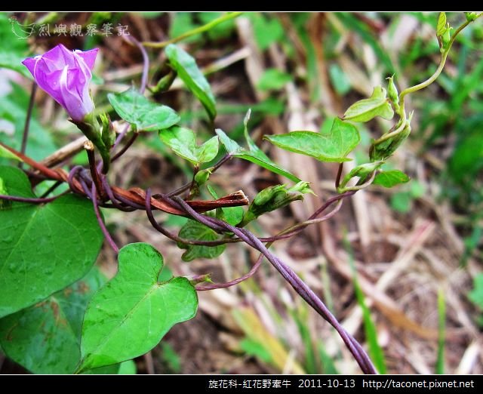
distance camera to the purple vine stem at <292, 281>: 0.186 metres.
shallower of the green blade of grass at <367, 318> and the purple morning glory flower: The purple morning glory flower.
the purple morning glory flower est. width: 0.019 metres.
